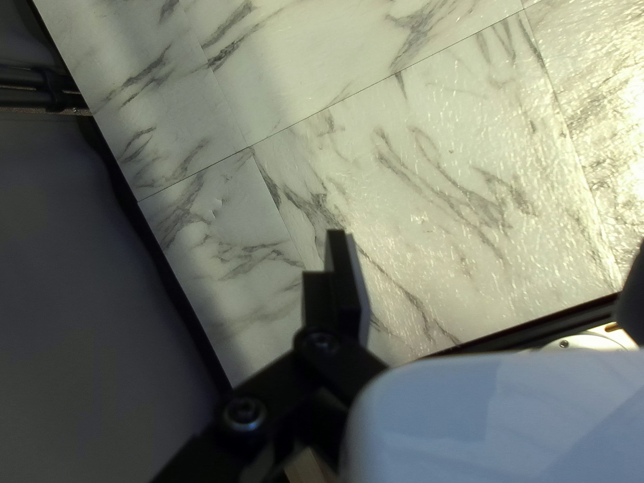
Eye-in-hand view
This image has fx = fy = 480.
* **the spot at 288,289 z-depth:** 0.584 m
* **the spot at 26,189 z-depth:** 0.454 m
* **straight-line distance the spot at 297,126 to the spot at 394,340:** 0.272 m
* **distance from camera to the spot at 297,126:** 0.542 m
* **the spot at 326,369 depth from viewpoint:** 0.099 m
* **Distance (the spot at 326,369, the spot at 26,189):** 0.462 m
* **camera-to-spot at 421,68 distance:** 0.516 m
